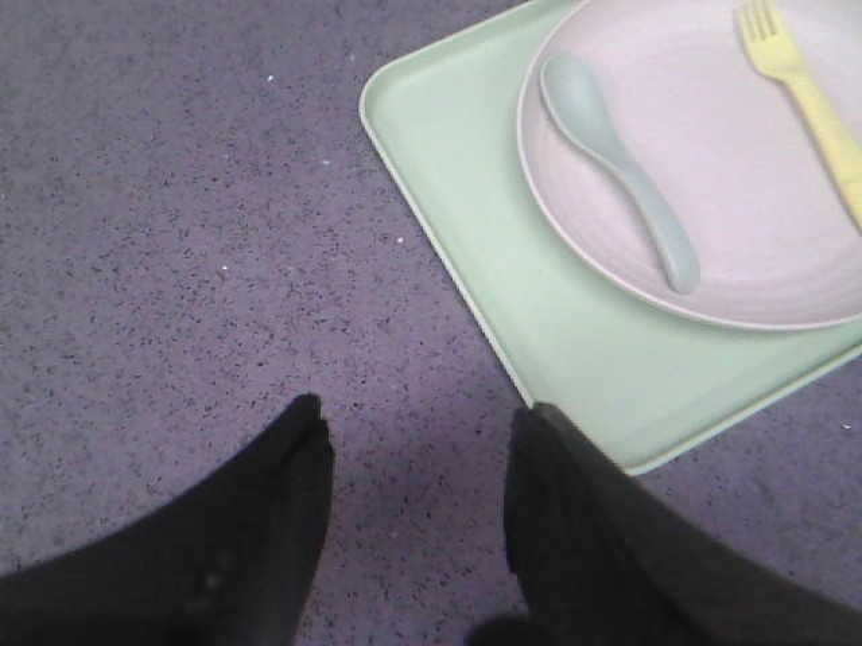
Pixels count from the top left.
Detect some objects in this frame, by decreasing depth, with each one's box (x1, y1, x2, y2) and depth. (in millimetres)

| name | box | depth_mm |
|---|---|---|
| yellow fork | [737, 0, 862, 227] | 383 |
| light green spoon | [540, 54, 700, 295] | 363 |
| pink plate | [517, 0, 862, 330] | 359 |
| light green tray | [360, 0, 862, 474] | 308 |

